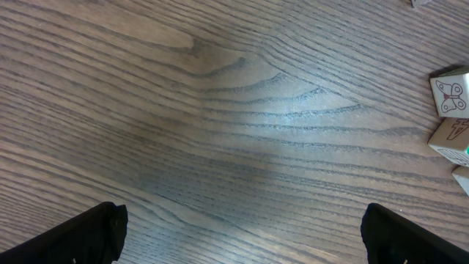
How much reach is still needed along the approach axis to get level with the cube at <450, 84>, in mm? 90mm
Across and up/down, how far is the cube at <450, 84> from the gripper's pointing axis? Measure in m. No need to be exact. 0.15m to the right / 0.03m up
